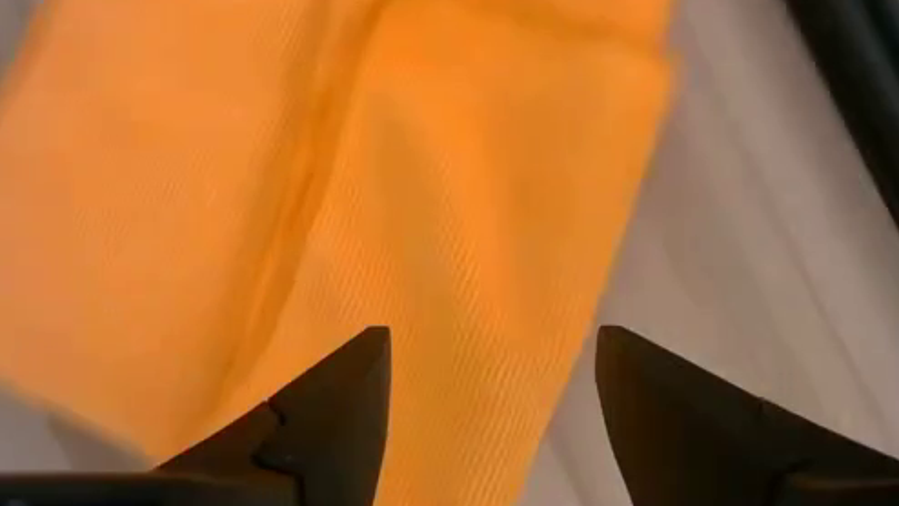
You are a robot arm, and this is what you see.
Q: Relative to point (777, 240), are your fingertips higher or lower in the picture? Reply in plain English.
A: The fingertips are lower in the picture.
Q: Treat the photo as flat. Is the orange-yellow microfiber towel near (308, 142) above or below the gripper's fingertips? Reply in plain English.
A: In the photo, the orange-yellow microfiber towel near (308, 142) is above the gripper's fingertips.
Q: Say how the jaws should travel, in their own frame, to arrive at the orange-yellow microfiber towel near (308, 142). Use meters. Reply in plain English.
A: Estimate: 0.052 m to the left, 0.023 m up and 0.080 m forward.
